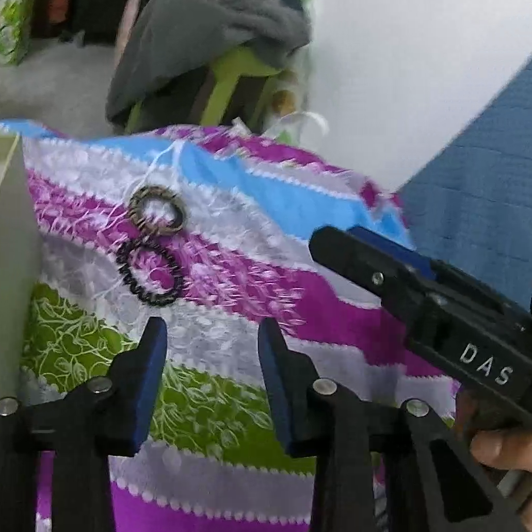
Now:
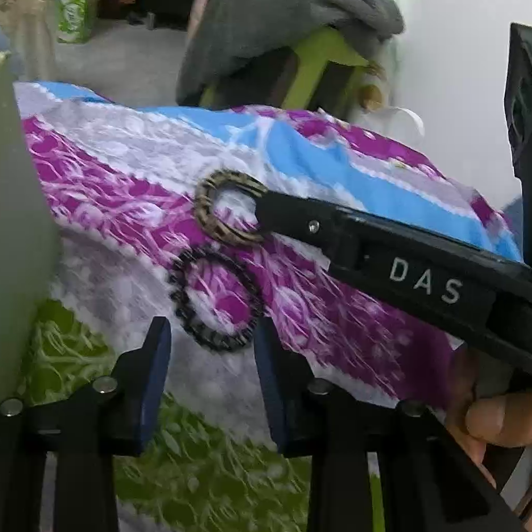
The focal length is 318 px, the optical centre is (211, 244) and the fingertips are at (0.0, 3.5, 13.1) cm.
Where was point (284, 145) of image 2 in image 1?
[193, 161]
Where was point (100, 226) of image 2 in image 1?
[70, 231]
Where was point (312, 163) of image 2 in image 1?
[215, 173]
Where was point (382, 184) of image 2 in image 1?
[273, 183]
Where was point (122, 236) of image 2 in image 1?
[84, 236]
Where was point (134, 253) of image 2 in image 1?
[94, 246]
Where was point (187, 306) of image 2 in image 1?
[131, 277]
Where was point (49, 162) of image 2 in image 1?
[28, 190]
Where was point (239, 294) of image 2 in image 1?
[165, 269]
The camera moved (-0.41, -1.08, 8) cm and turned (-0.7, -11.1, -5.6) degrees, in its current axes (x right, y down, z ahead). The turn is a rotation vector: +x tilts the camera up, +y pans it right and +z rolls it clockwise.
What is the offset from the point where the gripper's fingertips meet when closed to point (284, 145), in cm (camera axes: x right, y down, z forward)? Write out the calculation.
In image 1: (193, 161)
Lens distortion: too large to triangulate
Depth: about 22.2 cm
Right of the camera: about 5.4 cm
Down from the camera: about -7.3 cm
Offset = (right, down, depth) - fingertips = (5.4, -7.3, 22.2) - (0.0, 3.5, 13.1) = (5.4, -10.8, 9.1) cm
Between the fingers? no
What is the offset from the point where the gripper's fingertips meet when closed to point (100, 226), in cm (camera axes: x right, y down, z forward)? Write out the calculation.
In image 1: (70, 231)
Lens distortion: too large to triangulate
Depth: about 14.0 cm
Right of the camera: about -5.1 cm
Down from the camera: about -0.8 cm
Offset = (right, down, depth) - fingertips = (-5.1, -0.8, 14.0) - (0.0, 3.5, 13.1) = (-5.1, -4.3, 0.9) cm
Between the fingers? no
